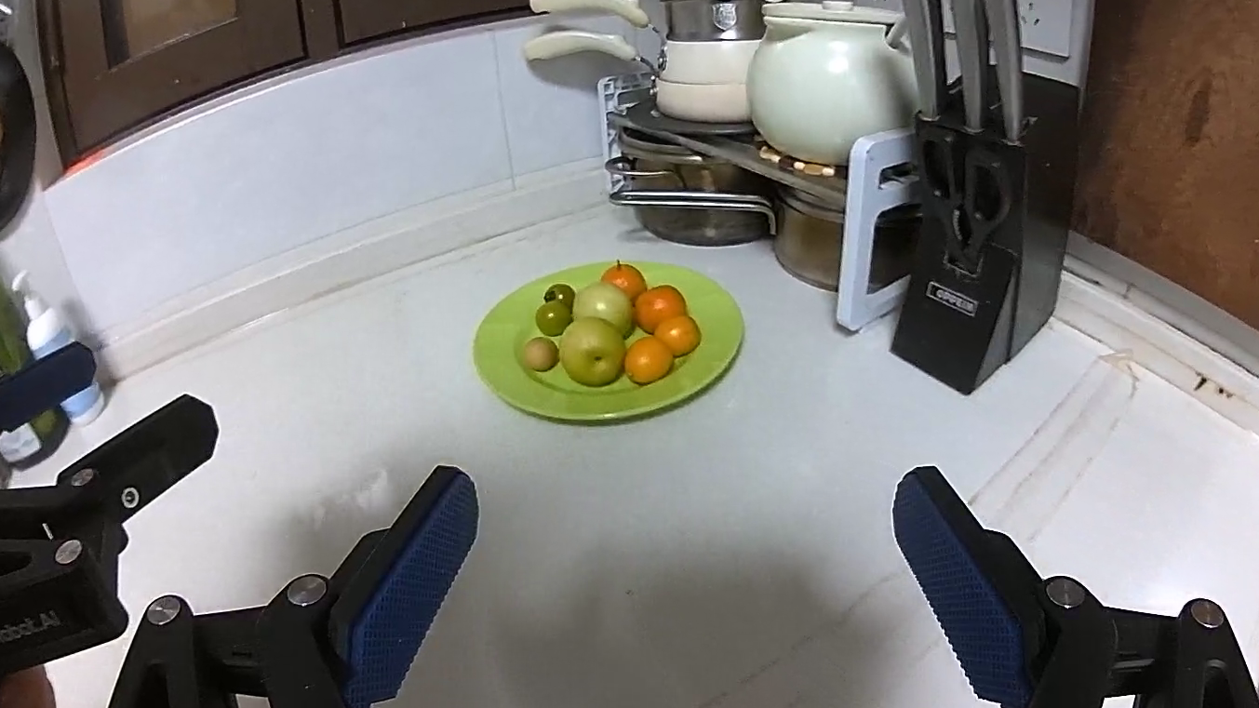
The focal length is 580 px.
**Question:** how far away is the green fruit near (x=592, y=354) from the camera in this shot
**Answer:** 40.8 centimeters.

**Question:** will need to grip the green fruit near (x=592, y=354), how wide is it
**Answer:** 4.7 centimeters.

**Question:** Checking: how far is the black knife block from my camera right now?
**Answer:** 38.7 centimeters.

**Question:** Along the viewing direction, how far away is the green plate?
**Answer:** 40.8 centimeters.

